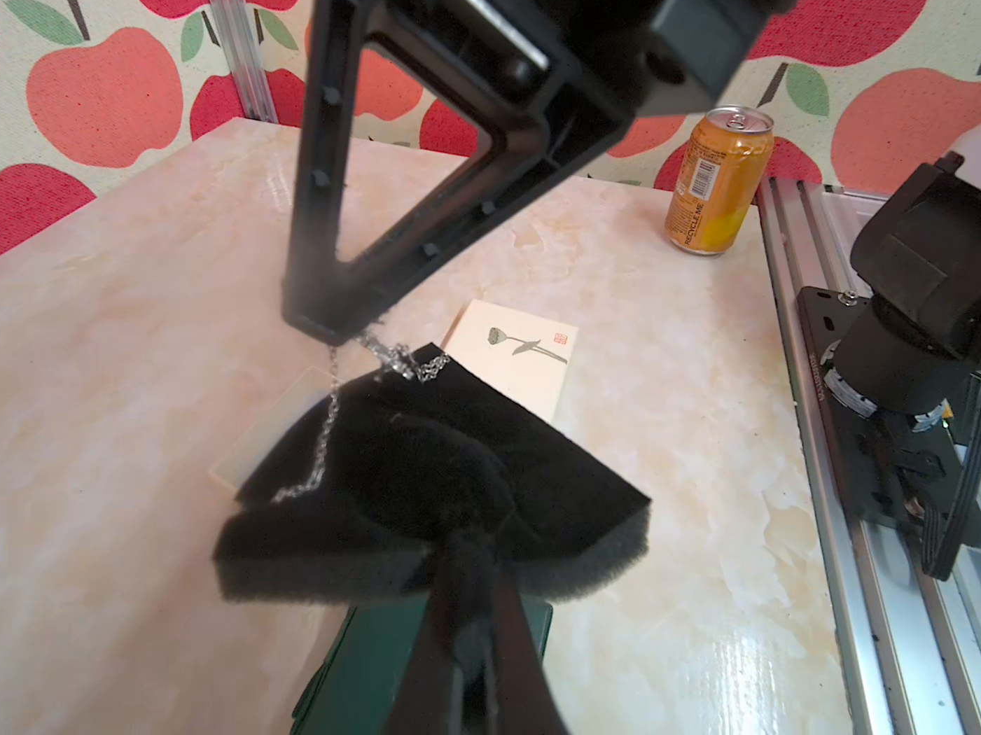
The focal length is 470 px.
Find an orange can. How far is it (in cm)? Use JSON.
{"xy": [727, 155], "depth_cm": 38.8}
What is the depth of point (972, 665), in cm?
22.7
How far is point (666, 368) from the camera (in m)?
0.356
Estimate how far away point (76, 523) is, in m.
0.274
